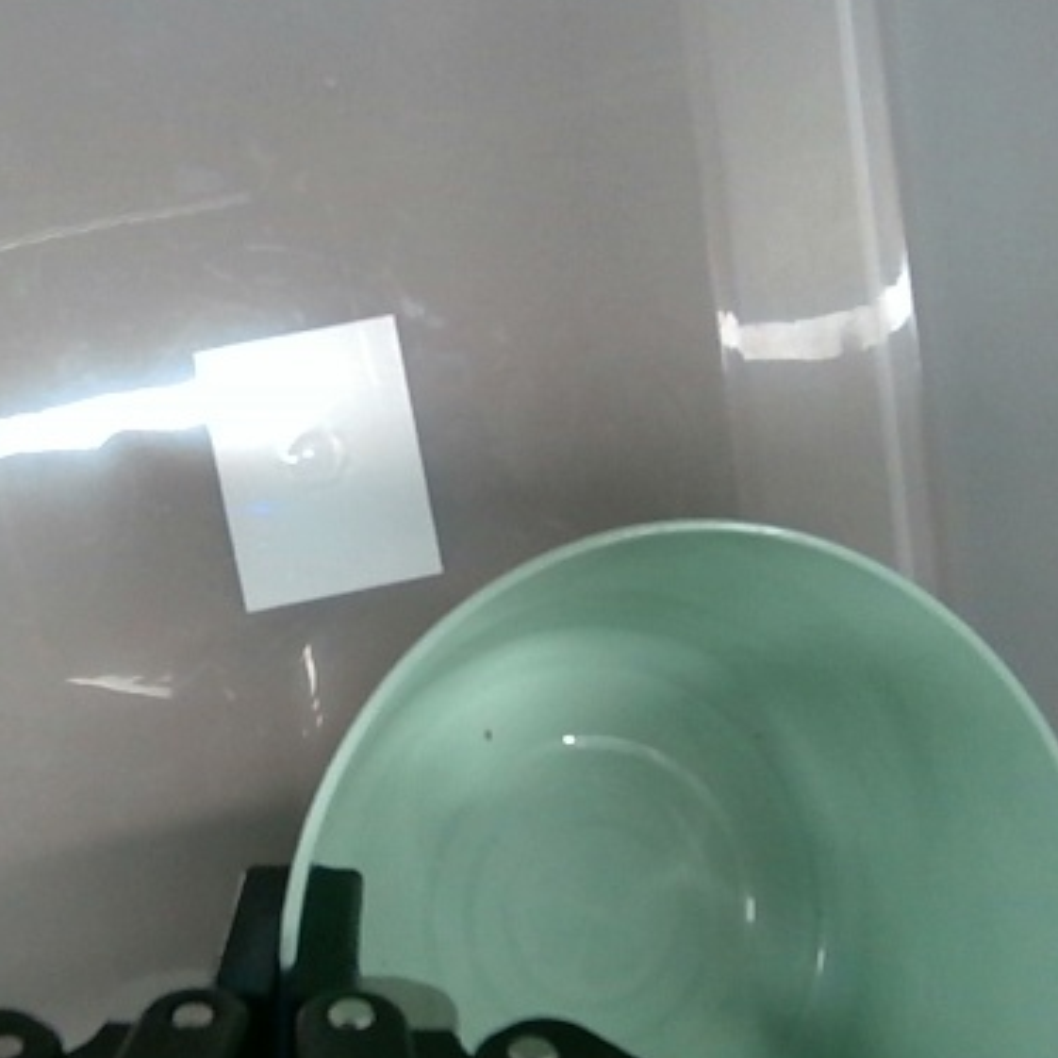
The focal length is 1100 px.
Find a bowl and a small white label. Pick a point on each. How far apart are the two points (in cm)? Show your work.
Bowl: at (702, 799), depth ≈ 19.2 cm
Small white label: at (306, 411), depth ≈ 19.3 cm
Difference in the image plane ≈ 9.7 cm
Depth difference = 19.3 - 19.2 = 0.1 cm
Straight-line distance = √(difference in the image plane² + depth difference²) = √(9.7² + 0.1²) = 9.7 cm
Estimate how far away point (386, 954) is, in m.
0.184
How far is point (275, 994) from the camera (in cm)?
13.2
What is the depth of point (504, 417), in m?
0.196
